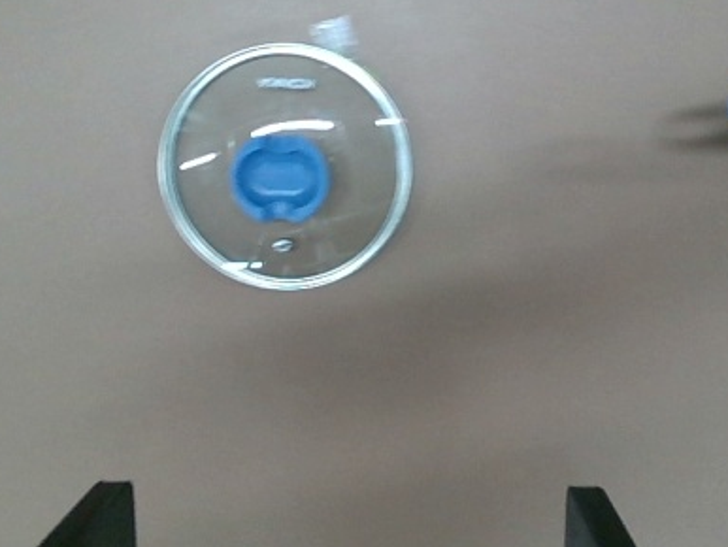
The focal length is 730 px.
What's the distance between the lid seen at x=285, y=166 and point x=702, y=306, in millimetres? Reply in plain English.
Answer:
Taking depth into account, the lid seen at x=285, y=166 and point x=702, y=306 are 324mm apart.
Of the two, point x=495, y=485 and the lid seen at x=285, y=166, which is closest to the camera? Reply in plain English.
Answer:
Of point x=495, y=485 and the lid seen at x=285, y=166, the camera is closer to the lid seen at x=285, y=166.
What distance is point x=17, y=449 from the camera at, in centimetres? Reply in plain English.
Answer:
Point x=17, y=449 lies at roughly 57.0cm from the camera.
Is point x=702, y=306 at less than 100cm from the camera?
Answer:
Yes.
